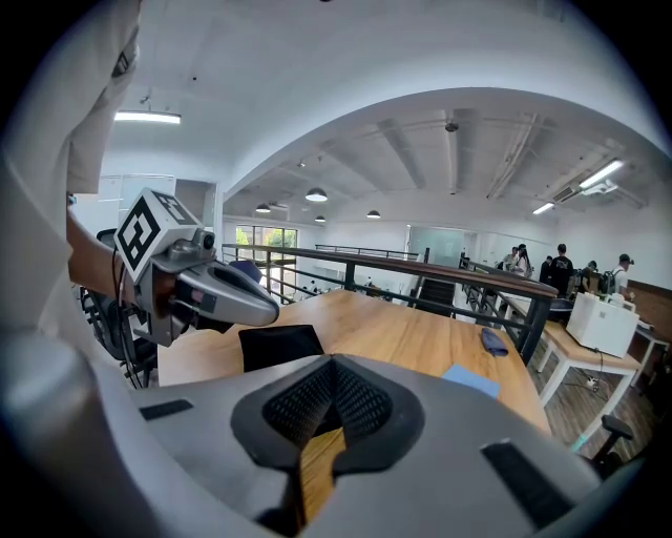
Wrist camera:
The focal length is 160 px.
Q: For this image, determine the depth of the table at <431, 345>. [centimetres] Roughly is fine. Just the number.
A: 48
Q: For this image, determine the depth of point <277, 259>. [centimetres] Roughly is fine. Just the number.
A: 621
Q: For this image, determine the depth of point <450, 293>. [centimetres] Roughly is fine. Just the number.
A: 451
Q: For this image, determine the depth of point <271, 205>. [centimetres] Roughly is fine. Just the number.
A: 524
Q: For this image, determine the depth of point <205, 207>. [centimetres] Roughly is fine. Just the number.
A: 313
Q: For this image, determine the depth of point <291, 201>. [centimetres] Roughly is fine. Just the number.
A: 582
